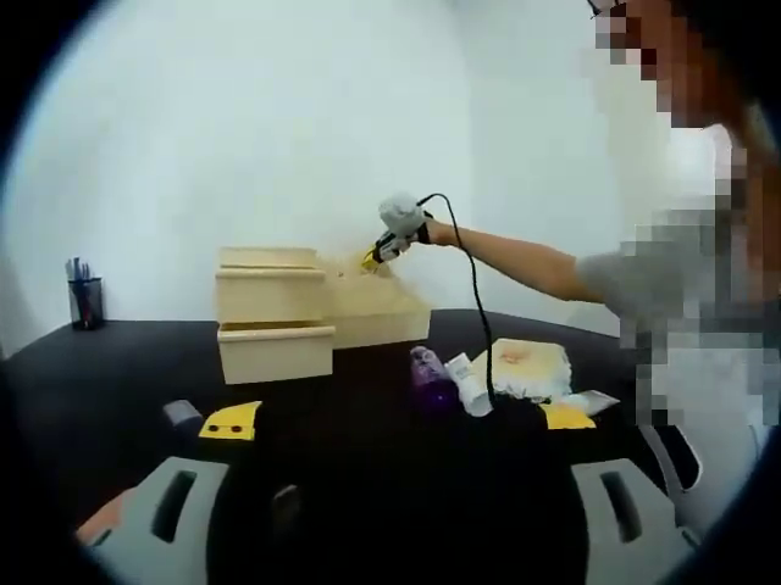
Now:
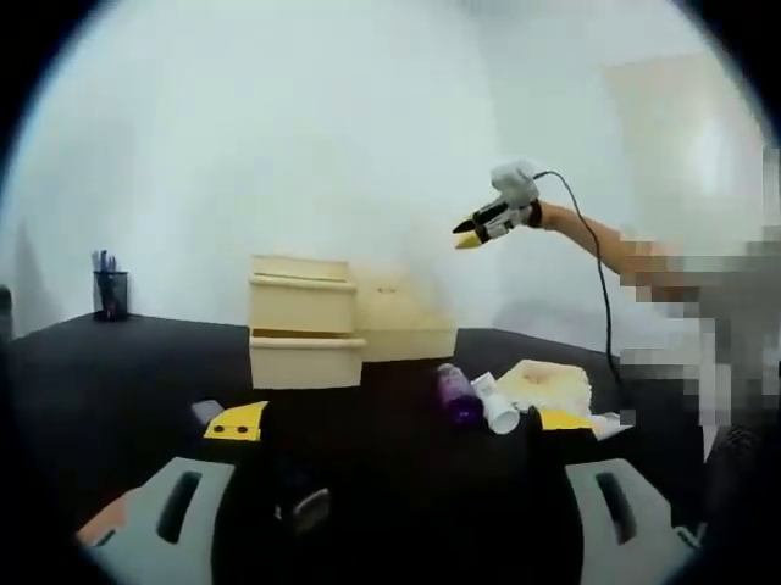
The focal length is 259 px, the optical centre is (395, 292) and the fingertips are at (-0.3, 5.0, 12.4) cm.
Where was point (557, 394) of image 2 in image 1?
[535, 373]
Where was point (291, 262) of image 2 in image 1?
[258, 253]
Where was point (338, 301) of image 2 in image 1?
[306, 289]
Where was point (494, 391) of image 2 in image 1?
[470, 373]
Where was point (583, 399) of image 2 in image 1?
[563, 377]
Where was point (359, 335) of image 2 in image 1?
[329, 323]
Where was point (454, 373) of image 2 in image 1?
[428, 356]
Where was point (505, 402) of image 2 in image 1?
[481, 384]
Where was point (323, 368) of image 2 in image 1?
[294, 358]
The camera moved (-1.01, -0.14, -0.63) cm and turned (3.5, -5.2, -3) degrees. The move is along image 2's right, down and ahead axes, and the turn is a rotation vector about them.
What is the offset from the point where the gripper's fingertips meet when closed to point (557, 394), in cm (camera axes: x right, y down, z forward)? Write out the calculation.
In image 1: (535, 373)
Lens distortion: too large to triangulate
Estimated depth: about 23.7 cm
Right of the camera: about 18.4 cm
Down from the camera: about 11.6 cm
From the fingertips = (right, down, depth) - fingertips = (18.4, 11.6, 23.7) - (-0.3, 5.0, 12.4) = (18.7, 6.6, 11.3) cm
Is that point where the fingertips would close? no
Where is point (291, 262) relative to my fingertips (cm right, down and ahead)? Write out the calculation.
In image 1: (258, 253)
Lens distortion: too large to triangulate
Estimated depth: about 32.1 cm
Right of the camera: about -13.9 cm
Down from the camera: about -3.9 cm
From the fingertips = (right, down, depth) - fingertips = (-13.9, -3.9, 32.1) - (-0.3, 5.0, 12.4) = (-13.6, -8.9, 19.7) cm
Is that point where the fingertips would close? no
